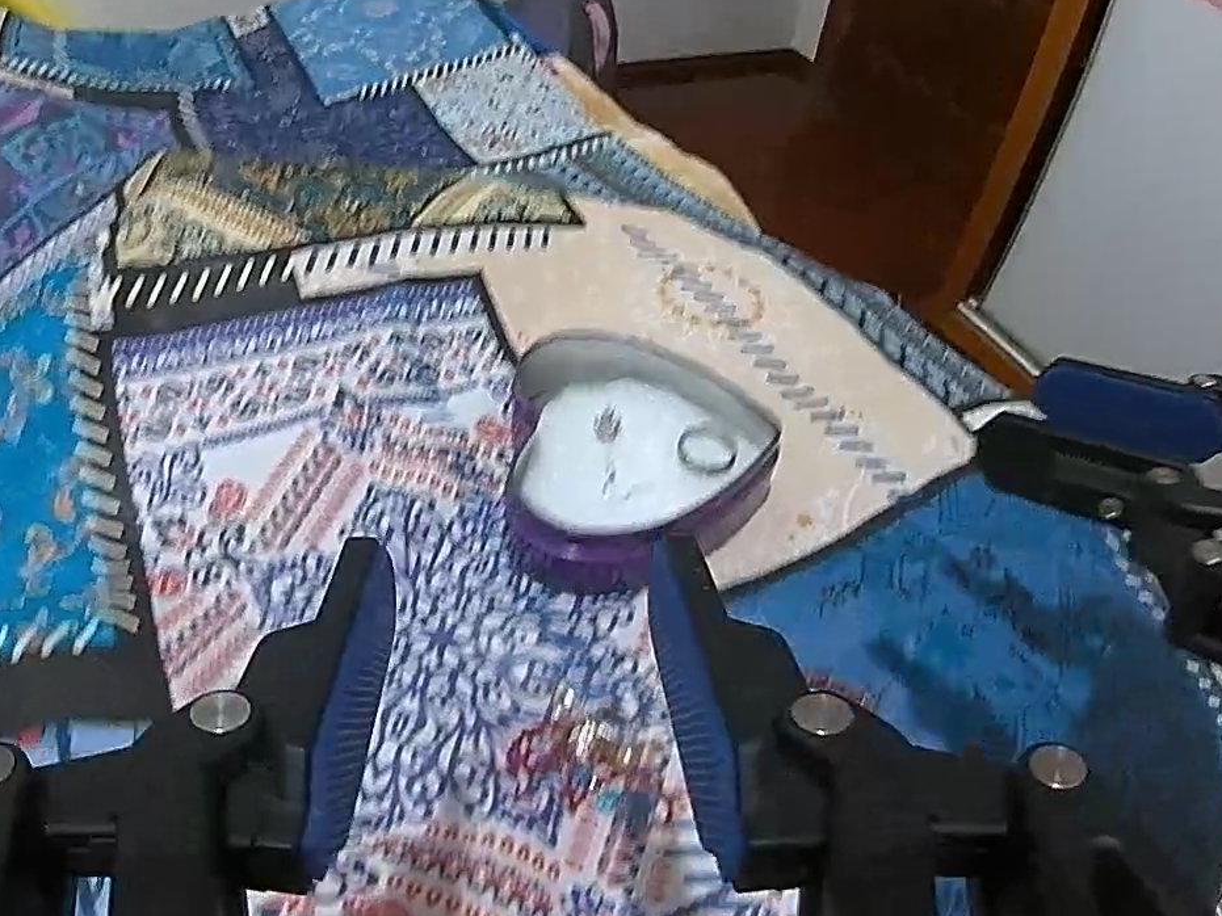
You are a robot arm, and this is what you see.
1. I'm curious, is the heart-shaped tin at (750, 494) narrower than 6in?
yes
2. In camera-relative terms, what left/right, up/down and forward/back movement carries the small stud at (605, 419) to the position of the heart-shaped tin at (750, 494)?
right: 1.9in, down: 1.0in, back: 1.0in
